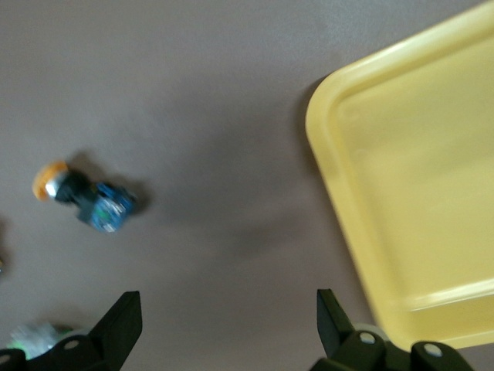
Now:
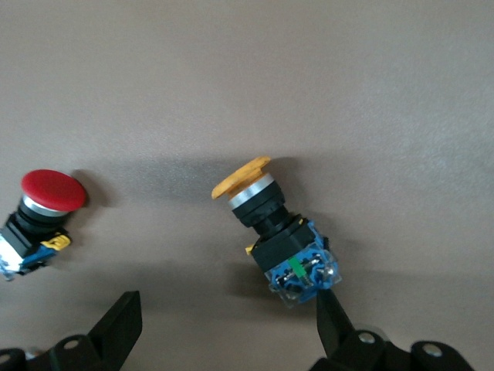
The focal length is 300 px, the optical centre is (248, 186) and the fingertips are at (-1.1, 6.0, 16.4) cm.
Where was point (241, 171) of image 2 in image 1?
[37, 179]
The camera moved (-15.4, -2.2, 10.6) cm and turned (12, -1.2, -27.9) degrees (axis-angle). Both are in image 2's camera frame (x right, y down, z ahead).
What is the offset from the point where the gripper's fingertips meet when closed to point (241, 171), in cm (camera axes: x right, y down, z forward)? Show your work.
Match in image 1: (37, 179)
Lens distortion: small
With the camera's turn undone = (37, 179) rotated by (-12, 1.2, 27.9) degrees = (62, 145)
Parallax in x = 62 − 241 = -179 px
Pixels from centre = 62 − 248 = -186 px
Depth = (focal length × move right − pixels from centre × move ahead) / parallax = (300 × (-15.4) − (-186) × 10.6) / (-179) = (-4620 − (-1971.6)) / (-179) = -2648.4 / (-179) = 14.8 cm
Right of the camera = (x − centre x) × depth / focal length = (241 − 248) × 14.8 / 300 = -0.3 cm
Down from the camera = (y − centre y) × depth / focal length = (171 − 186) × 14.8 / 300 = -0.7 cm
From the fingertips = (right, down, depth) − fingertips = (-0.3, -0.7, 14.8) − (-1.1, 6.0, 16.4) = (0.8, -6.7, -1.6) cm
Would closing now pinch that exact spot? no
